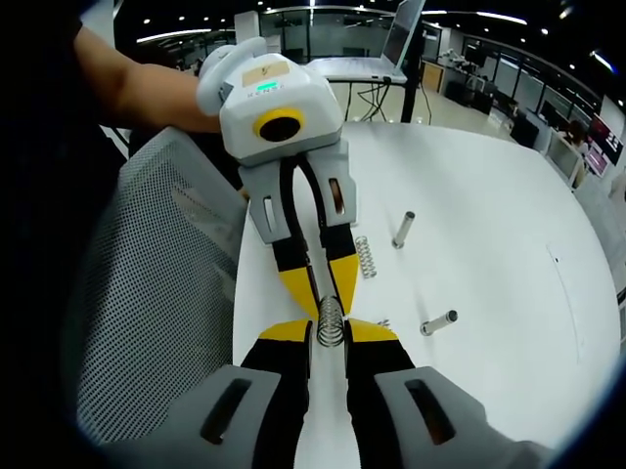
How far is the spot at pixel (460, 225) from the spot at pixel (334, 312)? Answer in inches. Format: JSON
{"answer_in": 10.2}
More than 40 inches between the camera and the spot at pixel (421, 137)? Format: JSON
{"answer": false}
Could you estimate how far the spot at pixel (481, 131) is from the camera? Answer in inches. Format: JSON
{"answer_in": 88.6}
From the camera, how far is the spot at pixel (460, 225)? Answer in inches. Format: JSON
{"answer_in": 10.7}
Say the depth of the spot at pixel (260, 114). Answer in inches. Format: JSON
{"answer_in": 3.2}
